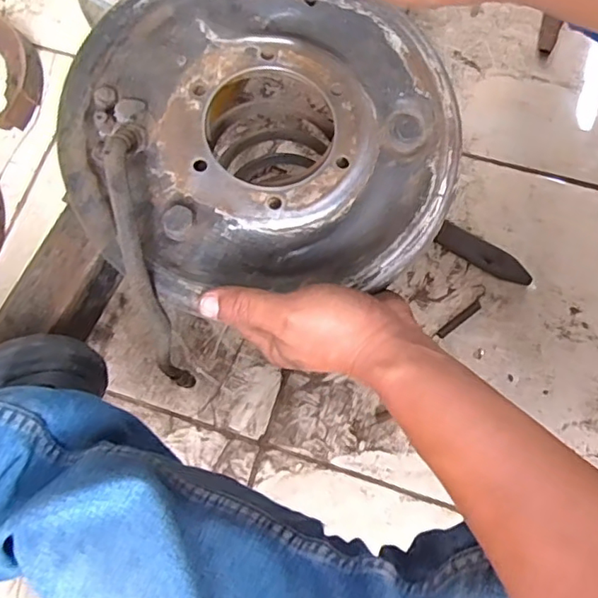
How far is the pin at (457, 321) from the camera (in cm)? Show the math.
Edge pixels: (436, 337), (480, 302)
Real span: about 6.7 cm
Span in the image = sqrt((480 - 436)^2 + (337 - 302)^2) = 56 px
Focal length: about 560 px
Depth = focal length * real span / span in the image = 560 * 6.7 / 56 = 67.0 cm
